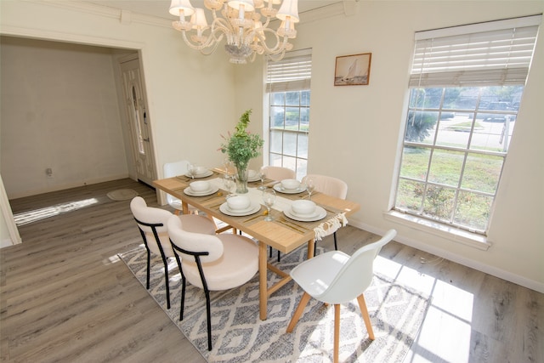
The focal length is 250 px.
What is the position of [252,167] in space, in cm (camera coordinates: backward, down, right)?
(-449, -26, -34)

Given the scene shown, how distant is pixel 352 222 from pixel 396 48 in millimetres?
2019

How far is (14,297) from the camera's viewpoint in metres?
2.08

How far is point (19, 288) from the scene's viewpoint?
7.15 feet

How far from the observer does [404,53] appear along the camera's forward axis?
97.4 inches

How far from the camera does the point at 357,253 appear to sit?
1230mm

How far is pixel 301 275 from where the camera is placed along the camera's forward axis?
5.24 feet

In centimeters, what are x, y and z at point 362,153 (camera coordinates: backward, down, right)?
(-297, -33, 106)

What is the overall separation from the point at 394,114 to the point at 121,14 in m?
3.32

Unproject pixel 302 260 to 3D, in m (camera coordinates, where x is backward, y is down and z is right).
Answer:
(-2.54, 0.79, 0.30)

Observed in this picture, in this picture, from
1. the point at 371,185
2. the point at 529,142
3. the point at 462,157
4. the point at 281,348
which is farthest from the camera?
the point at 371,185

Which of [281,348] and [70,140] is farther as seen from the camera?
[70,140]

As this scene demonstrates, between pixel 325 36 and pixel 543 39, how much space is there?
1.91 metres

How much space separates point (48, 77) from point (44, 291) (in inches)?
149

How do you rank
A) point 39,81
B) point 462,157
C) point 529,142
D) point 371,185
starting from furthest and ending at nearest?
point 39,81
point 371,185
point 462,157
point 529,142

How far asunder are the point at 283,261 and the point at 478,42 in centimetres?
258

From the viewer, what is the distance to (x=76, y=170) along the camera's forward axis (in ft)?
15.4

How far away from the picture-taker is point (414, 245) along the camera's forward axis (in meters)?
2.77

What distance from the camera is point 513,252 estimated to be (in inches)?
86.9

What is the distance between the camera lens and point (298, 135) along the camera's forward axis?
146 inches

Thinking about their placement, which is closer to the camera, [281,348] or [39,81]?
[281,348]

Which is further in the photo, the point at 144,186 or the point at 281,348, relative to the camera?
the point at 144,186

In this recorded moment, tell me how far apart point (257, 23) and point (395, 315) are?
2.43 meters
